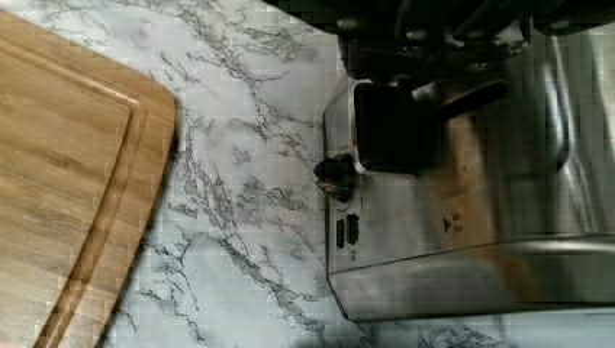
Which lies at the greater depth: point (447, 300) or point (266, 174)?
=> Point (266, 174).
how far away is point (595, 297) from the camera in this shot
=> 0.145 meters.
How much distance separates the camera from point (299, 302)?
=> 0.283 meters.
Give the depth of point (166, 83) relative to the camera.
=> 0.295 meters.
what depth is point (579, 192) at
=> 0.148 meters.
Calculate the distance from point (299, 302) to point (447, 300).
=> 0.125 meters.
